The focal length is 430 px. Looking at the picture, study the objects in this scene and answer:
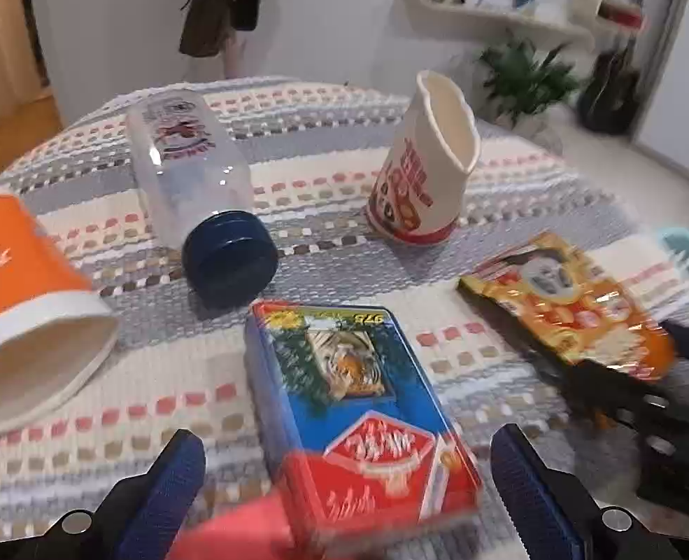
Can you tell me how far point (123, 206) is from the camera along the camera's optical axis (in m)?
0.241

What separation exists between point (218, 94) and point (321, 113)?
0.327 feet

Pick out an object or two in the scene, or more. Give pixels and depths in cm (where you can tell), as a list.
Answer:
- clear plastic bottle (196, 187)
- orange paper cup (7, 313): 12.7 cm
- dented red-and-white paper cup (423, 166): 18.7 cm
- card box (357, 418): 12.3 cm
- snack bag (566, 299): 18.8 cm

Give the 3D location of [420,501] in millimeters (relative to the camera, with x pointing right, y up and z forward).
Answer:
(21, -62, 108)

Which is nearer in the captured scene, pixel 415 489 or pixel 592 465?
pixel 415 489

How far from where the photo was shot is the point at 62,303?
0.473 ft

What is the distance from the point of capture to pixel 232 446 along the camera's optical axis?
0.497ft

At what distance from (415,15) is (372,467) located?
1.863 metres

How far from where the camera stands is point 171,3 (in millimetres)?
1247

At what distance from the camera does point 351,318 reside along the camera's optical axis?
6.15 inches

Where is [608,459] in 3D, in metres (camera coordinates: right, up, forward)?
(0.120, -0.078, 0.156)

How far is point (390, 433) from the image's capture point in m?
0.122

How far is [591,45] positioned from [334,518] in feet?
8.197

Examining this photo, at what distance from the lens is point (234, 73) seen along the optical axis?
4.394ft

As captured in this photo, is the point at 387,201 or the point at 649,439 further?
the point at 387,201

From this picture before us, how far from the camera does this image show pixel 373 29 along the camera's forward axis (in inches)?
61.14

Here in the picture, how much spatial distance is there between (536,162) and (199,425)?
29.5 cm

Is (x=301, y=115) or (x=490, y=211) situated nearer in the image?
(x=490, y=211)
